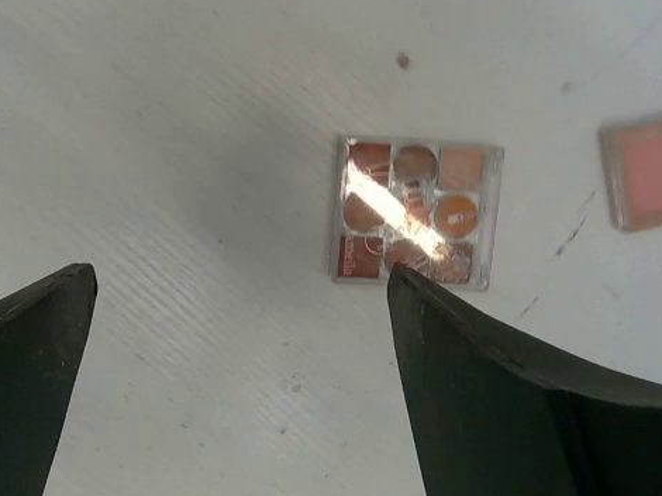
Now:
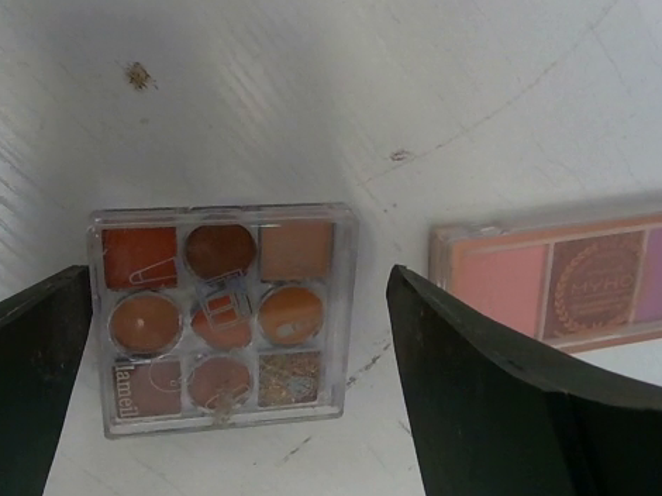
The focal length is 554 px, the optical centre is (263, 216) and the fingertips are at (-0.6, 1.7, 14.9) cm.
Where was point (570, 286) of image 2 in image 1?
out of view
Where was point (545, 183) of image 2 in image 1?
out of view
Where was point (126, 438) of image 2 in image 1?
[344, 284]
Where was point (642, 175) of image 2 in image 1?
out of view
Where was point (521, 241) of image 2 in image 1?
out of view
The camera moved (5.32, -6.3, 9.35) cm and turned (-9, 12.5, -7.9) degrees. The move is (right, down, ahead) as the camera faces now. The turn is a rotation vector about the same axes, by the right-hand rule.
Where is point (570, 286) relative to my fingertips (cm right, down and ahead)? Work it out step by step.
In image 1: out of view, so can't triangulate
Depth ≈ 17.0 cm
Right of the camera = (x - centre x) × depth / focal length = (570 - 263) × 17.0 / 554 = 9.4 cm
Down from the camera = (y - centre y) × depth / focal length = (286 - 216) × 17.0 / 554 = 2.1 cm
From the fingertips = (right, down, depth) - fingertips = (9.4, 2.1, 17.0) - (-0.6, 1.7, 14.9) = (10.0, 0.4, 2.1) cm
Between the fingers? no
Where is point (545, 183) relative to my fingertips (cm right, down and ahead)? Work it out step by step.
In image 1: out of view, so can't triangulate
Depth ≈ 16.3 cm
Right of the camera = (x - centre x) × depth / focal length = (545 - 263) × 16.3 / 554 = 8.3 cm
Down from the camera = (y - centre y) × depth / focal length = (183 - 216) × 16.3 / 554 = -1.0 cm
From the fingertips = (right, down, depth) - fingertips = (8.3, -1.0, 16.3) - (-0.6, 1.7, 14.9) = (8.9, -2.7, 1.4) cm
Between the fingers? no
